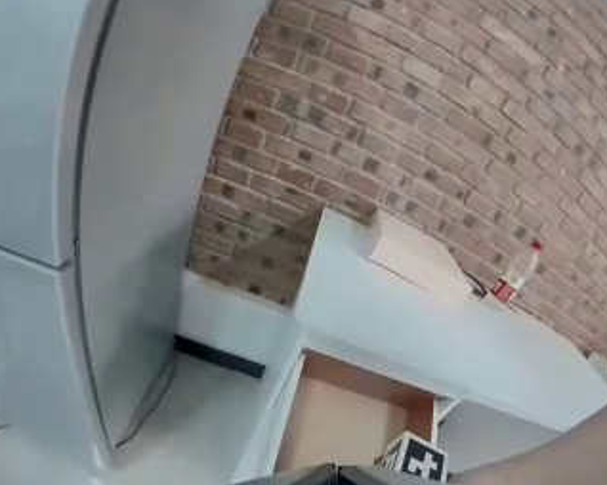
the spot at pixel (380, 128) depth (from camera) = 81 cm
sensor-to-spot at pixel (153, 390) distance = 87 cm
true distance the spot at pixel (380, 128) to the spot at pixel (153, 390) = 112 cm
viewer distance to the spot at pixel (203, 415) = 86 cm
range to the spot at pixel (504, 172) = 80 cm
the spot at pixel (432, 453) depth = 24 cm
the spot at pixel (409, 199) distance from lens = 86 cm
